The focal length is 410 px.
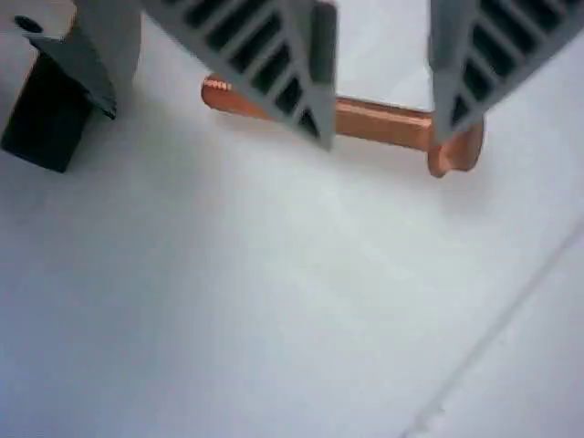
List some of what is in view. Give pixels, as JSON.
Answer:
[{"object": "bolt", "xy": [373, 120]}]

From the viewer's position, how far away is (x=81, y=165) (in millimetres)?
203

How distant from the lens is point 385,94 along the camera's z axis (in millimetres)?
207

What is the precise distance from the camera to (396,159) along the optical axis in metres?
0.212

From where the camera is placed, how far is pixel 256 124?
0.208m
